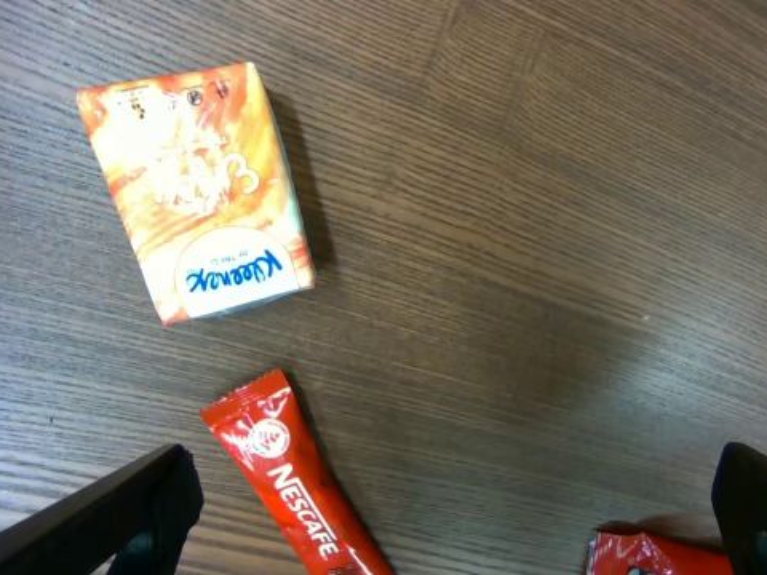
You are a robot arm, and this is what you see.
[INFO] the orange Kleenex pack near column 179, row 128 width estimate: 5.2 centimetres
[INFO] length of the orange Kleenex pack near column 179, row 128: 7.2 centimetres
